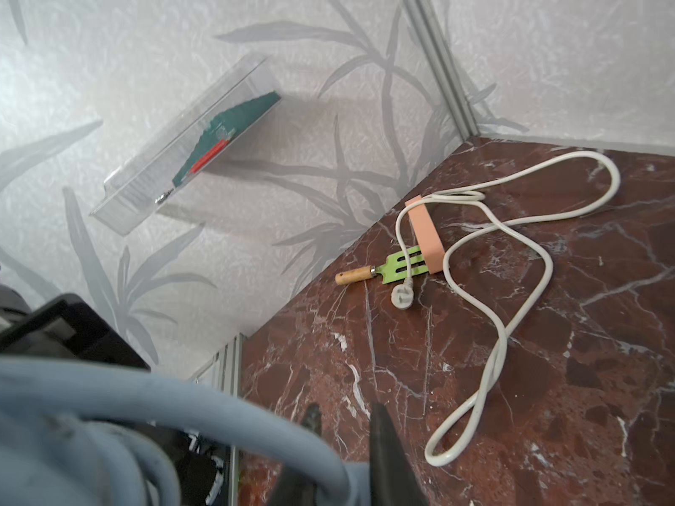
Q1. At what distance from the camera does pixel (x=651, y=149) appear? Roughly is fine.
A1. I'd say 36 cm.

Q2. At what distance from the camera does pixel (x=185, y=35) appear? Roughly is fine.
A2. I'd say 49 cm.

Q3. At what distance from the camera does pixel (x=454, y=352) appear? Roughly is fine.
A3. I'd say 35 cm.

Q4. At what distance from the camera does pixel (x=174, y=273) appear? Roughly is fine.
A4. I'd say 63 cm.

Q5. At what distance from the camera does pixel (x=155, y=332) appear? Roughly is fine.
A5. I'd say 67 cm.

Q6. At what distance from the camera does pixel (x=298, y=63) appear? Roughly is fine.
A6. I'd say 55 cm.

